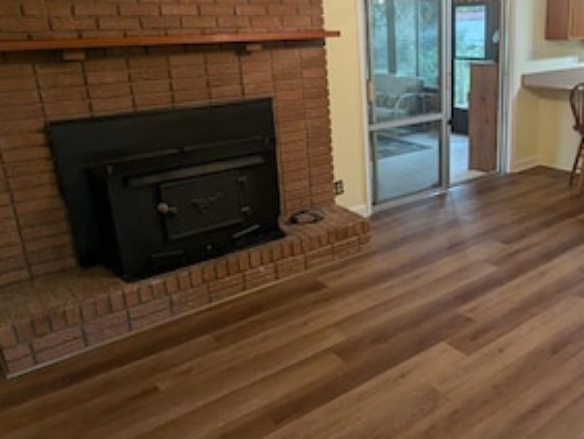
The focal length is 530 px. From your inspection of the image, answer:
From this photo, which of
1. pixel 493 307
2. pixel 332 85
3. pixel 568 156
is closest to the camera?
pixel 493 307

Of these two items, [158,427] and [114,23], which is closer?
[158,427]

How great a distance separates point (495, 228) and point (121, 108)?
268 cm

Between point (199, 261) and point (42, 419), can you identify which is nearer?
point (42, 419)

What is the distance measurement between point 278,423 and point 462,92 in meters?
5.40

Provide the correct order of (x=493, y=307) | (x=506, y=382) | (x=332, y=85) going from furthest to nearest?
1. (x=332, y=85)
2. (x=493, y=307)
3. (x=506, y=382)

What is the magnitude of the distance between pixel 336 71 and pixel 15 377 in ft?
8.72

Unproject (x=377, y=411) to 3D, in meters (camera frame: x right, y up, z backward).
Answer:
(0.39, -0.81, -2.31)

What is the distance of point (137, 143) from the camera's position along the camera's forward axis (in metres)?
3.36

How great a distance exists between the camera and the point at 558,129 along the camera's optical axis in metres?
5.09

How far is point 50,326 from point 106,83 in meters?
1.31

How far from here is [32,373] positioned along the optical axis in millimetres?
2972

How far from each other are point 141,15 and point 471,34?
375cm

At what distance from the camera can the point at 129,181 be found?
312 cm

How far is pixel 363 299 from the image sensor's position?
126 inches

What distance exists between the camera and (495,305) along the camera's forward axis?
292 centimetres

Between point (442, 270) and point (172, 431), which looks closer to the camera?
point (172, 431)

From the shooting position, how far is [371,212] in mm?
4497

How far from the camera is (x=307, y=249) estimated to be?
359 cm

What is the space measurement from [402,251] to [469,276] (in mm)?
584

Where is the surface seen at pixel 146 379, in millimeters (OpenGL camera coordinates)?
(-617, -732, -2783)

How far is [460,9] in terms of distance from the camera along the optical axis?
17.9 ft

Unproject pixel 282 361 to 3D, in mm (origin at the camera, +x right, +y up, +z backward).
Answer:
(0, -682, -2750)
